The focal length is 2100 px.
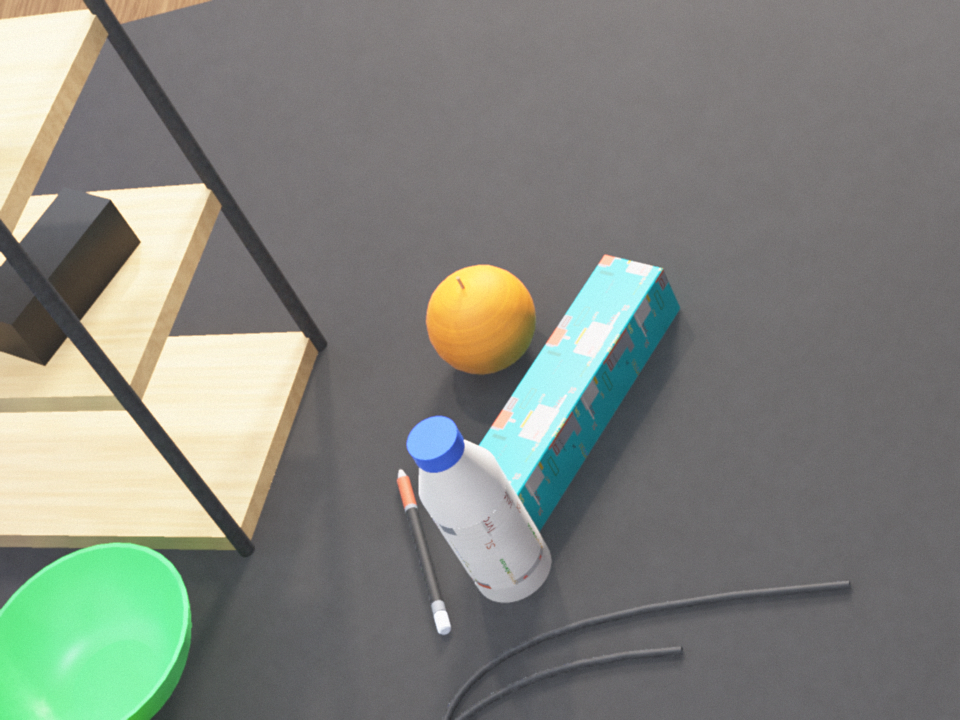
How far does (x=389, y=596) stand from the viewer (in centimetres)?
129.6

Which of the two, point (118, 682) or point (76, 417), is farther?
point (76, 417)

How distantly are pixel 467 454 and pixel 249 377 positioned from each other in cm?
29.7

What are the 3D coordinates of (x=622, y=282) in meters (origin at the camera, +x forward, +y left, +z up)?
(1.333, -0.091, 0.049)

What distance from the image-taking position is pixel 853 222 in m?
1.351

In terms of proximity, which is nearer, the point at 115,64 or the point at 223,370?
the point at 223,370

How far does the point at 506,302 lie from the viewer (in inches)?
52.73

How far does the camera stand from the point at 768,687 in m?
1.160

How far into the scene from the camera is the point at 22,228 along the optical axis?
137.8 centimetres

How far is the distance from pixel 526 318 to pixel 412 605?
7.92 inches

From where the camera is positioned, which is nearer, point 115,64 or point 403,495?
point 403,495

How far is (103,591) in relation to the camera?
1353mm

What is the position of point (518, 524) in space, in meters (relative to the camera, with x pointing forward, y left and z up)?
(1.224, -0.022, -0.096)

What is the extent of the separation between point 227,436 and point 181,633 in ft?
0.595

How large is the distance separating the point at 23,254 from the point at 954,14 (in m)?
0.668

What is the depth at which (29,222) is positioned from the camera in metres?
1.380

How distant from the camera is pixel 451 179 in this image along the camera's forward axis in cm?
151.5

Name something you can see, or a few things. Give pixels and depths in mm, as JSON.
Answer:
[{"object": "pen", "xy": [423, 554], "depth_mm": 1296}, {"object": "block", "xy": [71, 261], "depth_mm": 1282}]
